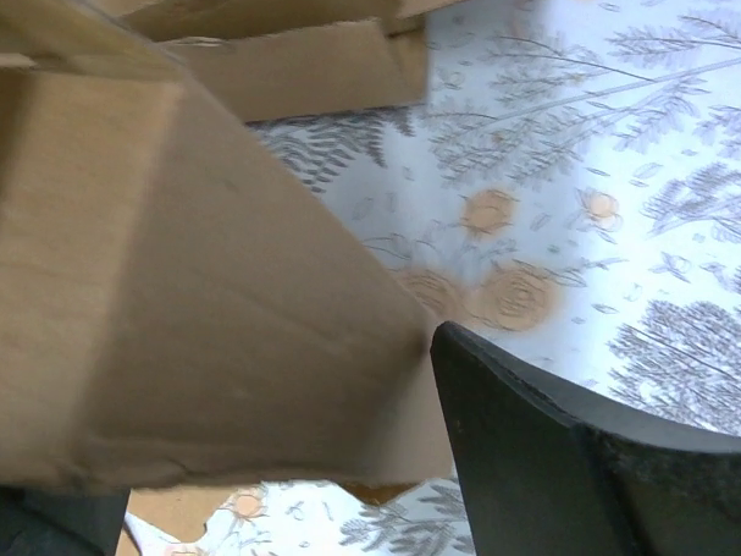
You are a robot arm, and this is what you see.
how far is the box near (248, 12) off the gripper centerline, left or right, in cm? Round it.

2 cm left

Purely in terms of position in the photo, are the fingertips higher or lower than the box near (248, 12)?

lower

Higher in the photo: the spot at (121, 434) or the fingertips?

the fingertips

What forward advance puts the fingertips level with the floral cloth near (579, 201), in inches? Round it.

about 3 in

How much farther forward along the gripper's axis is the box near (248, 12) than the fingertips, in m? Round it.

about 0.11 m

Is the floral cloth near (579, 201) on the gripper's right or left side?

right

